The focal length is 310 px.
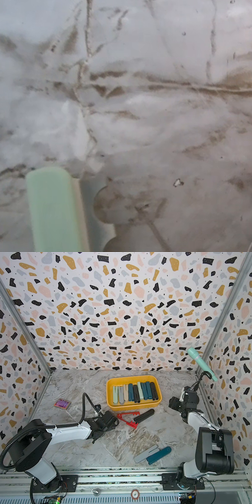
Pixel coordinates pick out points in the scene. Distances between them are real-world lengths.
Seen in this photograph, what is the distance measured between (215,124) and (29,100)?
0.277 ft

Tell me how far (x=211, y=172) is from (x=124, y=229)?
0.141ft

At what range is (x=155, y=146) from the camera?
0.140 m

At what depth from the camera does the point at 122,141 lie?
144 millimetres

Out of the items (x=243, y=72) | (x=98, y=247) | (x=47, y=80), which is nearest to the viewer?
(x=98, y=247)

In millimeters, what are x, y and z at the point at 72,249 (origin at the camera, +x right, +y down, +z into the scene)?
(-18, 41, 113)

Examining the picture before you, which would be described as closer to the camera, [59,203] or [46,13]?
[59,203]

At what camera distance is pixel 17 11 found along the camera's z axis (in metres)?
0.180

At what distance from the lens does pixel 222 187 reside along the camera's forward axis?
4.96 inches

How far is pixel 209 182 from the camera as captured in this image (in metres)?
0.128

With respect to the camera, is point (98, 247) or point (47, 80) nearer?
point (98, 247)

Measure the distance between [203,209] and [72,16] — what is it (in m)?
0.107

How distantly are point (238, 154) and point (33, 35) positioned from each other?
0.110 meters

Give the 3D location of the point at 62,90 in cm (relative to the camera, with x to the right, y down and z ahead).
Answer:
(-2.6, -1.4, 16.0)

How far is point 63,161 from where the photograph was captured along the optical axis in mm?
148

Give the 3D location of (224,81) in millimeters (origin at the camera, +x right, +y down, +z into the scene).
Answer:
(46, -19, 142)

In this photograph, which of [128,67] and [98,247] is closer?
[98,247]

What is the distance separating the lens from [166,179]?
0.437ft

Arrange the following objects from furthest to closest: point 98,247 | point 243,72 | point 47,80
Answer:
point 47,80 → point 243,72 → point 98,247

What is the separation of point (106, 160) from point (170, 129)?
30 millimetres

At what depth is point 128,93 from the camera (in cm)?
15.2

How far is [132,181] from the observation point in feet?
0.449

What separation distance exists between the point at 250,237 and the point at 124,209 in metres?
0.055
